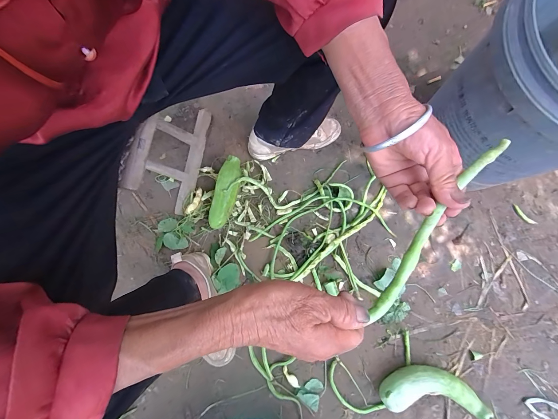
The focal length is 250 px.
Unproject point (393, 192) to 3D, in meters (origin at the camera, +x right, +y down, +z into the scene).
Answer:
(0.120, -0.017, 0.266)

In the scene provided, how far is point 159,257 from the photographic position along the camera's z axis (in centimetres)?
60.9

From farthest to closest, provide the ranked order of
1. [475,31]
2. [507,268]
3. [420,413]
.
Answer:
[475,31] → [507,268] → [420,413]

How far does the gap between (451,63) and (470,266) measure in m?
0.55

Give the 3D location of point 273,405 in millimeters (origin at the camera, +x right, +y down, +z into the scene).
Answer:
(-13, 415, 539)

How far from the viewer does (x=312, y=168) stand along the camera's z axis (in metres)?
0.67

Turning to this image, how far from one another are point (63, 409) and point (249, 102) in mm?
699

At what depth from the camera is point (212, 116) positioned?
693 millimetres

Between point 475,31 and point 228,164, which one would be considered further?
point 475,31

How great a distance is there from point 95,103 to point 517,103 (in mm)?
523

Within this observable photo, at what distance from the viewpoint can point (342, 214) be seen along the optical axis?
629 mm

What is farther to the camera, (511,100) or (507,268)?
(507,268)

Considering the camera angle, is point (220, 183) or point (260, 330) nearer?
point (260, 330)

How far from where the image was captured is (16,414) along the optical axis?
0.424 ft

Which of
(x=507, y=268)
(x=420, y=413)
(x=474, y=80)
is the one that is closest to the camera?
(x=474, y=80)

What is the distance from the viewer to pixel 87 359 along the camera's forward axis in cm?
15.6

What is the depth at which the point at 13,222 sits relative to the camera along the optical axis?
0.778 feet

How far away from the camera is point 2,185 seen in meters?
0.26

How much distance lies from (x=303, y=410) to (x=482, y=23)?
1056 mm

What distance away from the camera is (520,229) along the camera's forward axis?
0.62m

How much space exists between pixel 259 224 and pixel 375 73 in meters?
0.44

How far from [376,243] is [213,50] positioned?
52.5 centimetres

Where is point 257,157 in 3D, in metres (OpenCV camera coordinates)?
(-0.055, -0.134, 0.656)
